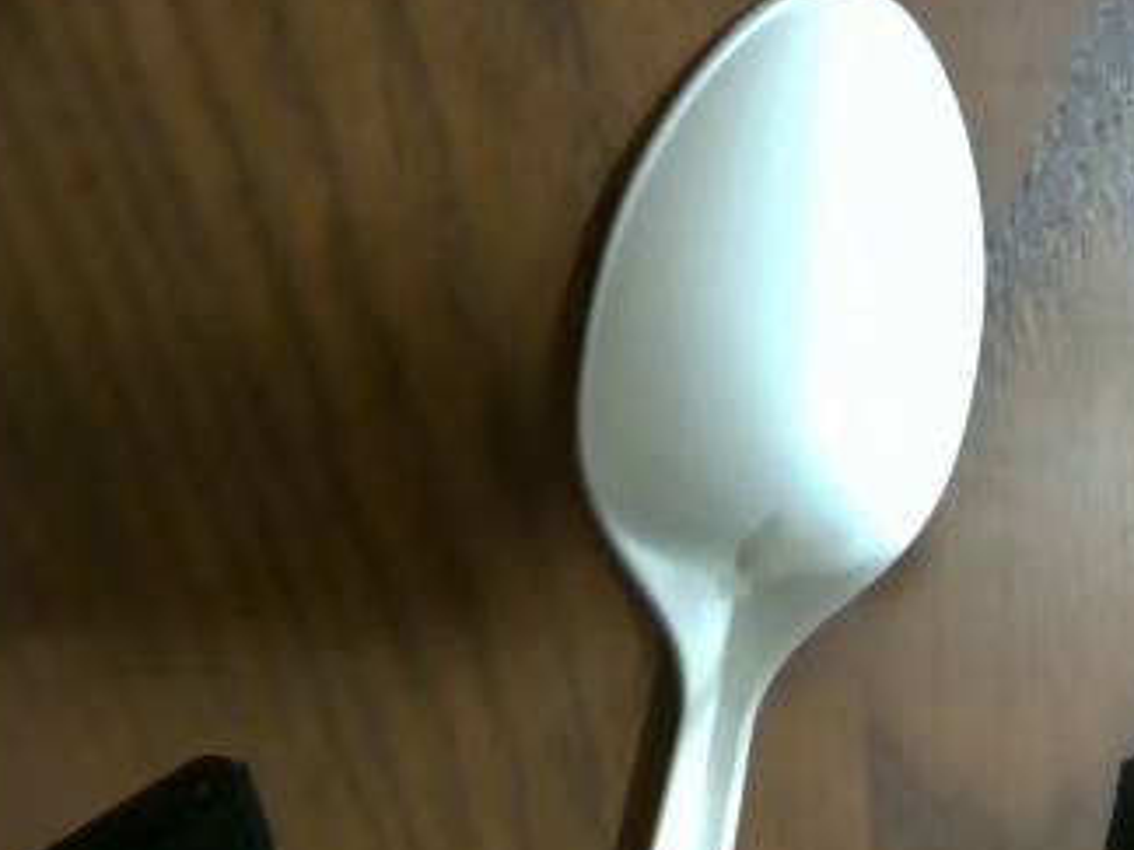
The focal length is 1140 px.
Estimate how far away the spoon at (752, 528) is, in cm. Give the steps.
Physical size ≈ 3.1 cm
Endpoints: (596, 509), (905, 548)
Apparent size = sqrt((905 - 596)^2 + (548 - 509)^2) = 311 px
Distance = focal length * physical size / apparent size = 1140 * 3.1 / 311 = 11.4 cm
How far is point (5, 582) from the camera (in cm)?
11.9
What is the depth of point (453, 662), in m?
0.12
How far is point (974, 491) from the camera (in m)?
0.12
